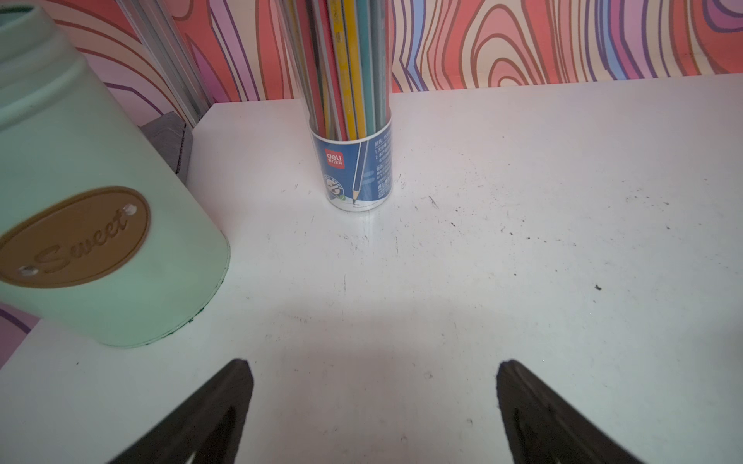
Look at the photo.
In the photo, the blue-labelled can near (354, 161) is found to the left of the gripper.
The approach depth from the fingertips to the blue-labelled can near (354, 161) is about 13.0 centimeters.
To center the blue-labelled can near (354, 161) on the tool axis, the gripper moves 1.3 centimeters left and 4.2 centimeters up.
